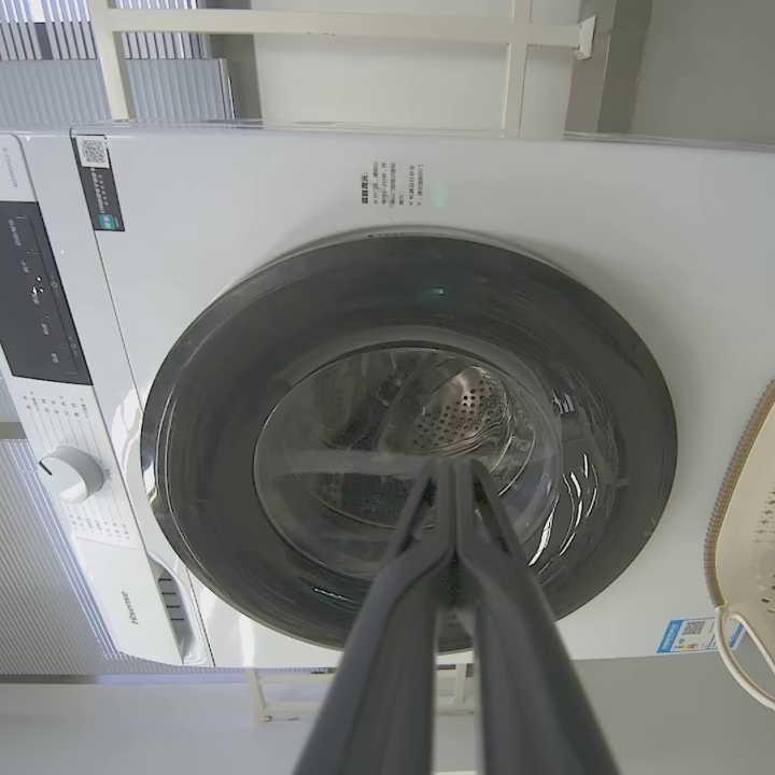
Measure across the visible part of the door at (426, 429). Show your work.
Real span ≈ 42.7 cm
Edge pixels: (152, 469), (668, 394)
Span in the image = √((668 - 152)² + (469 - 394)²) = 521 px
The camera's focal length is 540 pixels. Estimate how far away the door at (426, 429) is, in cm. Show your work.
Depth = focal length · real span / span in the image = 540 · 42.7 / 521 = 44.3 cm
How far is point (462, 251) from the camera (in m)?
0.368
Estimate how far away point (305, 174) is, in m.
0.378
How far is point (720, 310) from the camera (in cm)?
44.6
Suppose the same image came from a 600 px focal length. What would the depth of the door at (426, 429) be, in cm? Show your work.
Depth = focal length · real span / span in the image = 600 · 42.7 / 521 = 49.2 cm
